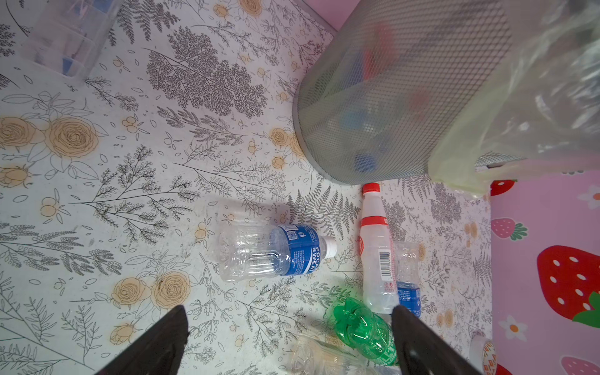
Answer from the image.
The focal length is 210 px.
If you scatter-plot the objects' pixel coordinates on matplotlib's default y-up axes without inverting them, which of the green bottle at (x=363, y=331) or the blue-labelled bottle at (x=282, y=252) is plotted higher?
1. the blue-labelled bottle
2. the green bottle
2.
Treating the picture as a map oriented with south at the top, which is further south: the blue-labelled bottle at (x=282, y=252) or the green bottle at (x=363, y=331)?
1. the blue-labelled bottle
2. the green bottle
1.
